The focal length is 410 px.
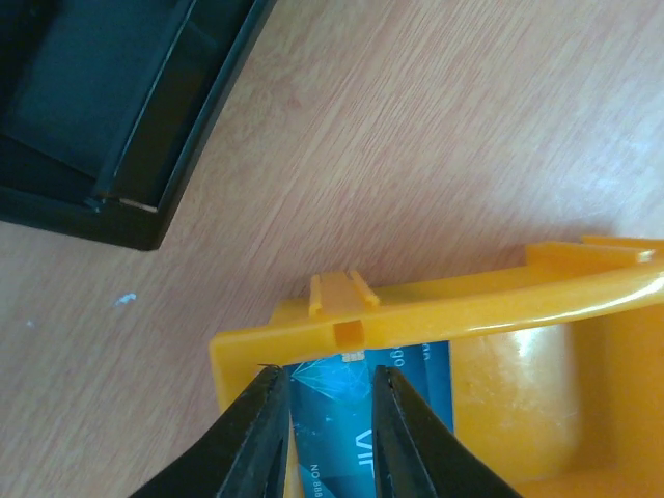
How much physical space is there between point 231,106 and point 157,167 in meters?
0.05

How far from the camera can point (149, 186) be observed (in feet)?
0.45

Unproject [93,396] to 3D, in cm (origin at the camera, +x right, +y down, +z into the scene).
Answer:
(-10.4, 6.7, 17.8)

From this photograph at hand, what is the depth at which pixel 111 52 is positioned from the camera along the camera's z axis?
16.5cm

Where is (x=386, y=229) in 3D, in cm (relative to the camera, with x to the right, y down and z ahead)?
(2.5, -0.7, 17.7)

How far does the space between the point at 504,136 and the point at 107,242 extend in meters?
0.16

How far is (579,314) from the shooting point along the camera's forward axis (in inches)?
3.90

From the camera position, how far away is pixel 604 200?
0.587ft

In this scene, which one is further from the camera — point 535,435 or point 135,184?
point 535,435

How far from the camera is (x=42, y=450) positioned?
18.0 cm

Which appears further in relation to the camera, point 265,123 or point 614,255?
point 265,123

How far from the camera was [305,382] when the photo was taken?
15.0 cm

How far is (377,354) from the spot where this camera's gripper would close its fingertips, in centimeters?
5.8

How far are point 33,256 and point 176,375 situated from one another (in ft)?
0.26

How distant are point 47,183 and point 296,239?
9.1 cm

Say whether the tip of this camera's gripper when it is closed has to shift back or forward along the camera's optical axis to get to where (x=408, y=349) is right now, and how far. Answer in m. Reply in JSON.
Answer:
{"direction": "forward", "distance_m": 0.056}

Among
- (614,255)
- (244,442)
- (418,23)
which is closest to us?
(244,442)

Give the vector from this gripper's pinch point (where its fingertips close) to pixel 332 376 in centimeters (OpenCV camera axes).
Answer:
(0.1, 1.4, 5.5)

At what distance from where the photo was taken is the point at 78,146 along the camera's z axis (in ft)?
0.55

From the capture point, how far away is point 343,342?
10.0 cm

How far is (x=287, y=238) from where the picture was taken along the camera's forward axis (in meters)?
0.17

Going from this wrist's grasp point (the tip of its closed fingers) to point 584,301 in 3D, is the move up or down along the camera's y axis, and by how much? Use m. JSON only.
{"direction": "up", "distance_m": 0.020}

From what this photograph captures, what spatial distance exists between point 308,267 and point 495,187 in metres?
0.09

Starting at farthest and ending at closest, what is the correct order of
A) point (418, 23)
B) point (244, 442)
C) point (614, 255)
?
1. point (418, 23)
2. point (614, 255)
3. point (244, 442)

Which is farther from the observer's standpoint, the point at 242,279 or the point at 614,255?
the point at 242,279

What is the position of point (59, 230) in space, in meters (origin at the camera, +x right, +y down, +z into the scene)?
(-0.080, -0.005, 0.119)

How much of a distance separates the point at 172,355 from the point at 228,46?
0.420 feet
